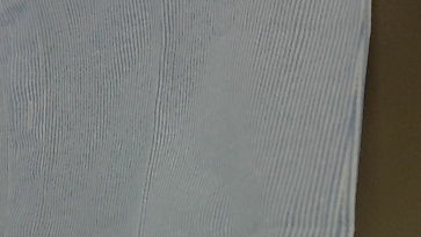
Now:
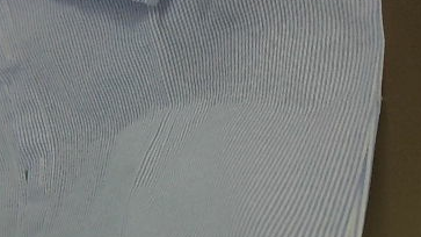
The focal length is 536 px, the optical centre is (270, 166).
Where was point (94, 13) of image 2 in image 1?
out of view
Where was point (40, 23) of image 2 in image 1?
out of view
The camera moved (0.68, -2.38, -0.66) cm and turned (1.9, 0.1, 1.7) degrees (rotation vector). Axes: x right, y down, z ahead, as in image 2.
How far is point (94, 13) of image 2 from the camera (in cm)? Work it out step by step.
In image 1: out of view, so can't triangulate
Depth by eye ≈ 35.2 cm
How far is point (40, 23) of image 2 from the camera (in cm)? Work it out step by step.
In image 1: out of view, so can't triangulate
Depth by eye ≈ 36.7 cm
